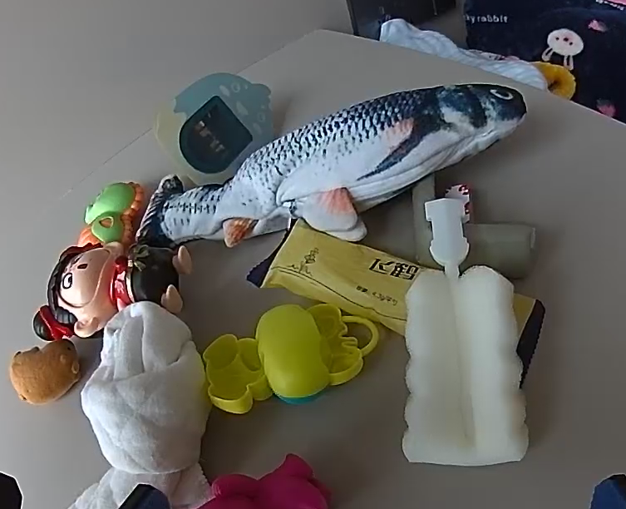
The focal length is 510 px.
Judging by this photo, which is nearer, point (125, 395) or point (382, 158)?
point (125, 395)

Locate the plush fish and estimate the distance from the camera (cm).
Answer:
[353, 148], 26.4 cm

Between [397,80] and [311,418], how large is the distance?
301mm

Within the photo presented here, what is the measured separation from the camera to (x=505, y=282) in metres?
0.194

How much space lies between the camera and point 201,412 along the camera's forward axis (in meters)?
0.215

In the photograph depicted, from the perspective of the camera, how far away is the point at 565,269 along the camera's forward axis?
24.3 cm

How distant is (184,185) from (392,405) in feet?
0.816

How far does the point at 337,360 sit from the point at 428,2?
54.6 centimetres

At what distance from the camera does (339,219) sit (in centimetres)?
26.1

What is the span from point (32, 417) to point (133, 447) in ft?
0.430

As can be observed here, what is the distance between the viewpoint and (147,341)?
0.737 feet

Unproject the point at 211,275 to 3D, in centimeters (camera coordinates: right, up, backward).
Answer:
(-6.2, -1.2, -30.8)

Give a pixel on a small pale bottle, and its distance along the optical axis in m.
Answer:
(500,244), 0.232 m

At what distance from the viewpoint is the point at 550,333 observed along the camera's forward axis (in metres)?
0.222

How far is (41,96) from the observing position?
1.304 feet

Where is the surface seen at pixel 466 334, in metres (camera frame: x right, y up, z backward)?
(0.061, -0.031, -0.196)

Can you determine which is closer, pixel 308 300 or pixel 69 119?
pixel 308 300

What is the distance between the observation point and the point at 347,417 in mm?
222

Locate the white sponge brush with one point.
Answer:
[468,355]

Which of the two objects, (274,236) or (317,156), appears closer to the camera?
(317,156)
